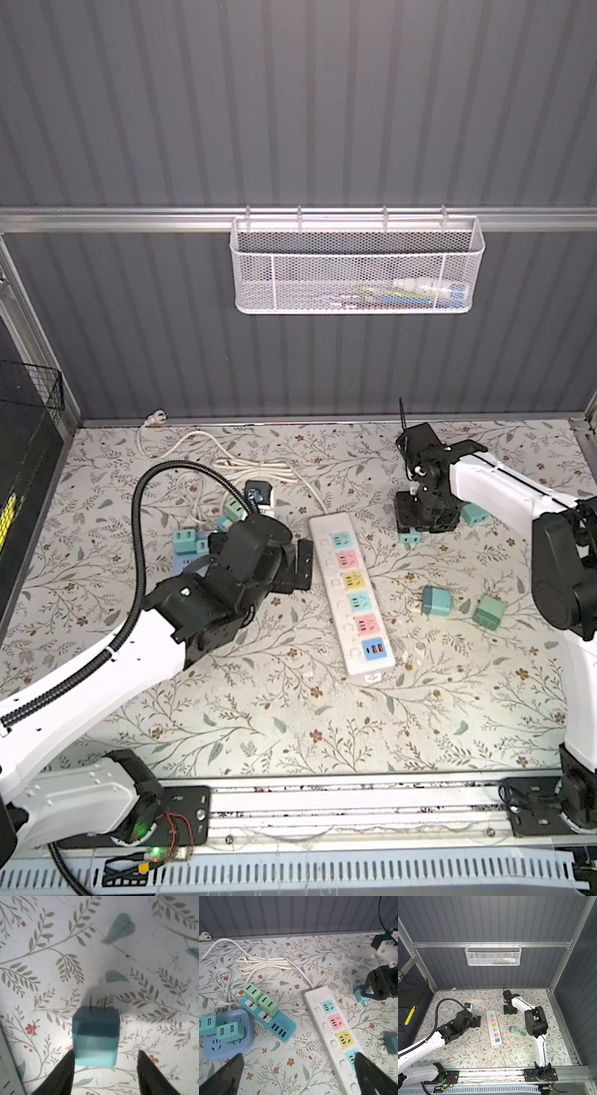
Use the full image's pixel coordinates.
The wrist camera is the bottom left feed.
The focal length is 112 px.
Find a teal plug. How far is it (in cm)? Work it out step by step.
Location: (95, 1033)
Endpoints: (71, 1030), (119, 1034)
Span in pixels = √((119 − 71)² + (1034 − 1030)²) = 48 px
True span ≈ 3.9 cm
Distance from the camera = focal length × true span ÷ span in pixels = 112 × 3.9 ÷ 48 = 9.1 cm
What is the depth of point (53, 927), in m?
0.100
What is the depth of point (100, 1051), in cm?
9.3
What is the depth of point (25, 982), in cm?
11.2
